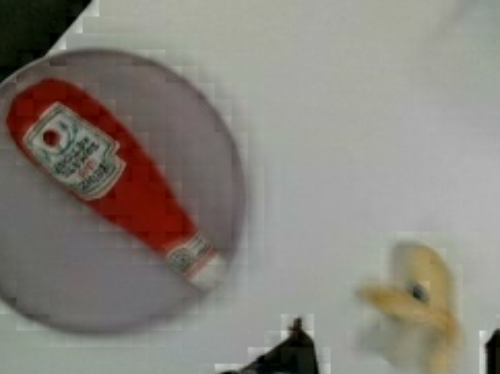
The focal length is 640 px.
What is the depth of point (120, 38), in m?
0.55
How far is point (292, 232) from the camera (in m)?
0.56
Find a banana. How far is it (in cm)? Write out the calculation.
Location: (416, 315)
Edge pixels: (395, 265), (451, 373)
Size in the image = √((451 - 395)² + (373 - 265)²) = 122 px
Real size ≈ 10.9 cm
Depth = focal length × real size / size in the image = 640 × 10.9 / 122 = 57.2 cm
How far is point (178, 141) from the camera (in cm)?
55.6
